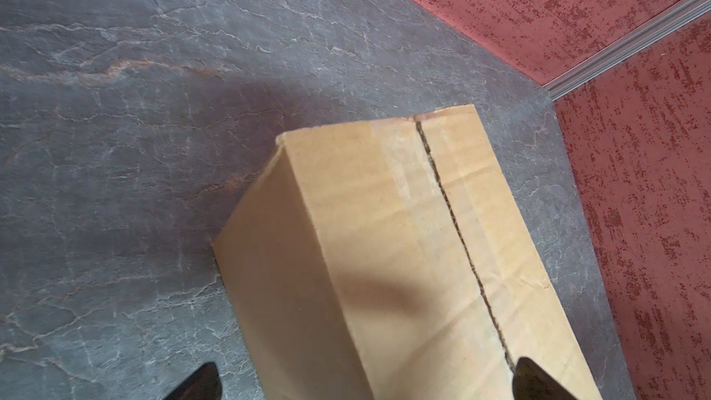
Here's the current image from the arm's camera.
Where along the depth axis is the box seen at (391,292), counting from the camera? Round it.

Looks like 11 cm.

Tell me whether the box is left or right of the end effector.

It's right for the box.

